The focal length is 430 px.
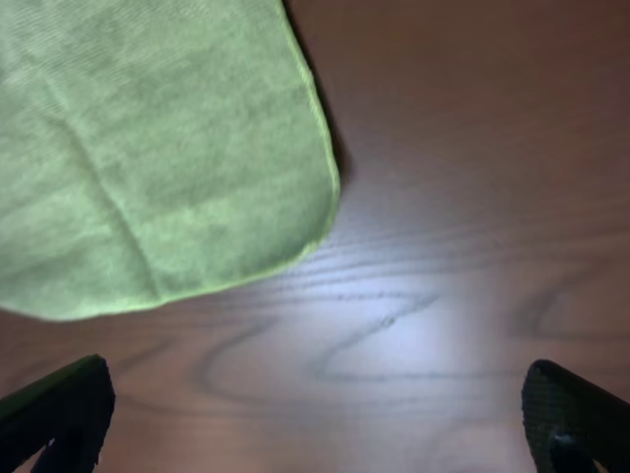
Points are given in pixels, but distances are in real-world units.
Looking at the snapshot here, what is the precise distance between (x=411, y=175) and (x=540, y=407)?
0.523 ft

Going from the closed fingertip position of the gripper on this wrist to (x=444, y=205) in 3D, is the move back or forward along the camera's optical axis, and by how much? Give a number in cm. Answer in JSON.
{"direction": "forward", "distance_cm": 13.9}

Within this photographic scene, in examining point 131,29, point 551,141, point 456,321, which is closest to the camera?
point 551,141

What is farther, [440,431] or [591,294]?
[440,431]

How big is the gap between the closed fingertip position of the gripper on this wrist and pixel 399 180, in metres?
0.161

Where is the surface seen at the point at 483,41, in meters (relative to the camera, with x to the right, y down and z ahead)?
(0.079, -0.092, 0.199)

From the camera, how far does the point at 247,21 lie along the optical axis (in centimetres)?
21.3

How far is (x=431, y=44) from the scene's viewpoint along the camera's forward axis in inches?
8.04

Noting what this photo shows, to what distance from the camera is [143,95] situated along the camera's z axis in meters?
0.243

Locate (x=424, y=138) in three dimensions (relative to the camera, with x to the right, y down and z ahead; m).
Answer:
(0.057, -0.051, 0.222)

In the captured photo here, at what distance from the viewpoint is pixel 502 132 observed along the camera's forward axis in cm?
21.3

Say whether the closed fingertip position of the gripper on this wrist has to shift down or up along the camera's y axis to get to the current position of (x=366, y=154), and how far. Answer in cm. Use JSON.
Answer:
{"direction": "up", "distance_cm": 7.9}

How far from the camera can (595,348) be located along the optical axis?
0.249 metres

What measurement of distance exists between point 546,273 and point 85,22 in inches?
11.57

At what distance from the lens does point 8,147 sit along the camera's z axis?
280mm

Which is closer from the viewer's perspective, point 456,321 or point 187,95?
point 187,95

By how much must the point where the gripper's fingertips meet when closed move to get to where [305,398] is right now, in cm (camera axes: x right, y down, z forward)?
(-0.7, 8.5, 21.8)

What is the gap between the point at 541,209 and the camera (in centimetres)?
22.4

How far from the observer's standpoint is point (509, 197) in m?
0.225

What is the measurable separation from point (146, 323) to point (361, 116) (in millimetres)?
220

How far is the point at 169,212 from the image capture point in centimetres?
26.9

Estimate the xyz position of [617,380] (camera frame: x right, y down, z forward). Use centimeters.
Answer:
(18.1, 8.6, 25.4)

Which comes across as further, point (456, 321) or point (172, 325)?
point (172, 325)

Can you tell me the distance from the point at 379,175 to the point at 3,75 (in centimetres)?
24.0

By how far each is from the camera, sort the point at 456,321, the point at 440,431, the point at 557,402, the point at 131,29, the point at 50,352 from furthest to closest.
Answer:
1. the point at 50,352
2. the point at 440,431
3. the point at 456,321
4. the point at 131,29
5. the point at 557,402

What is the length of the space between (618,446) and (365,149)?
7.27 inches

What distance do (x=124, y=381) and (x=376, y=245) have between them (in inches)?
9.65
